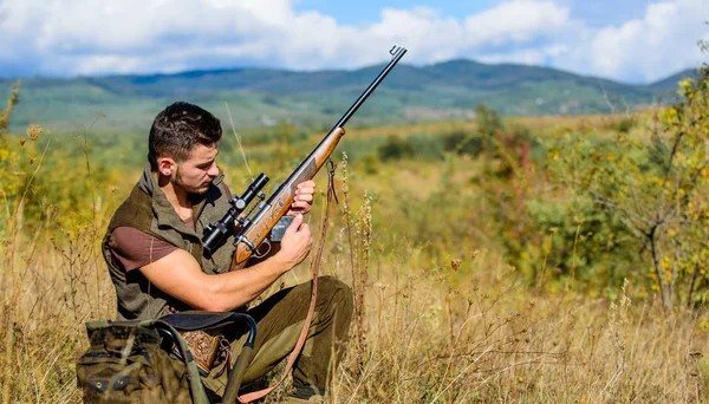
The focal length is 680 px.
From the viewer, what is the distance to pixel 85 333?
4094 millimetres

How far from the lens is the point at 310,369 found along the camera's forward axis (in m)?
3.57

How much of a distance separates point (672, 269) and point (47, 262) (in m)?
5.77

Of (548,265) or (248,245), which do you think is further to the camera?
(548,265)

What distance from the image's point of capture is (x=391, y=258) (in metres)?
4.70

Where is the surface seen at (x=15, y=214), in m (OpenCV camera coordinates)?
(-1.73, 0.06, 3.47)

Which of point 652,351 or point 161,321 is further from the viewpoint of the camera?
point 652,351

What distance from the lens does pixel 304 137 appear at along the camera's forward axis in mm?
20531

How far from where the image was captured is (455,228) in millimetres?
12891

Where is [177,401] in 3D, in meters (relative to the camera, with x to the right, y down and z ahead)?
(-0.72, 0.81, 2.76)

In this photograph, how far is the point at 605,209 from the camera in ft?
23.6

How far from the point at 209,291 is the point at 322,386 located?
2.94 ft

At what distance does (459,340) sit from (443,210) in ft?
35.5

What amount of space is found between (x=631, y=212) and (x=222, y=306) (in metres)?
5.15

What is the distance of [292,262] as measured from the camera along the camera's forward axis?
3221 mm

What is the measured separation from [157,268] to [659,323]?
4291 mm

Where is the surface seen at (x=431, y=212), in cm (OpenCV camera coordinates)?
(167, 22, 1473)

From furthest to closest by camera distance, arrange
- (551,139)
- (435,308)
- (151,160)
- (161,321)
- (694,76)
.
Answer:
(551,139) → (694,76) → (435,308) → (151,160) → (161,321)

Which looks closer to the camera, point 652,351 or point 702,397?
point 702,397

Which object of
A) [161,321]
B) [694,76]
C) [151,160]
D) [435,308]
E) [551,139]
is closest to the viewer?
[161,321]

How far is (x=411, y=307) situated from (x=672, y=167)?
3.85 m

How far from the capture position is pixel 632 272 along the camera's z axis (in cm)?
758

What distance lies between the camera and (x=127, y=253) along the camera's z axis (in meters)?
3.05
